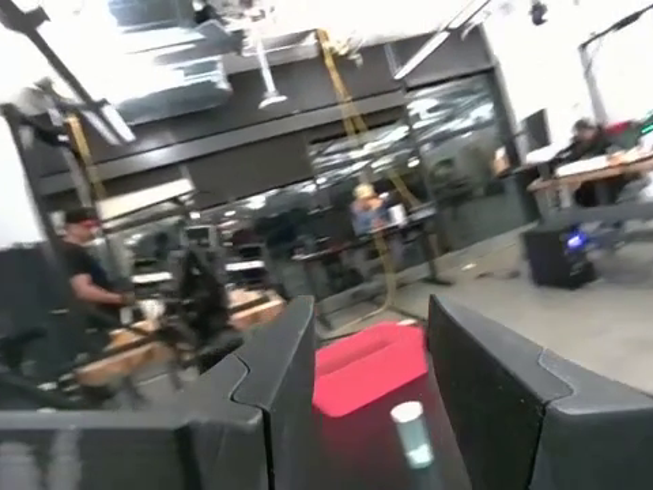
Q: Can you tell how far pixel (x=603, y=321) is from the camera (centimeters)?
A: Somewhere near 256.2 cm.
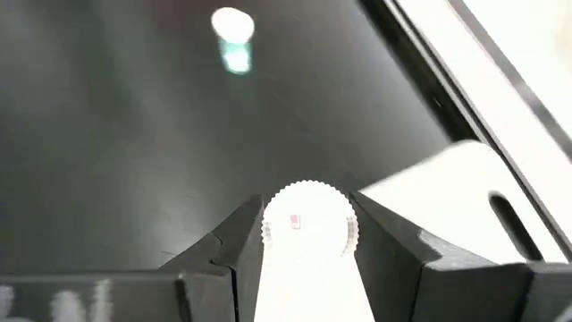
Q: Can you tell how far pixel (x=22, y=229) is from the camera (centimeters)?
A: Somewhere near 24.0 cm.
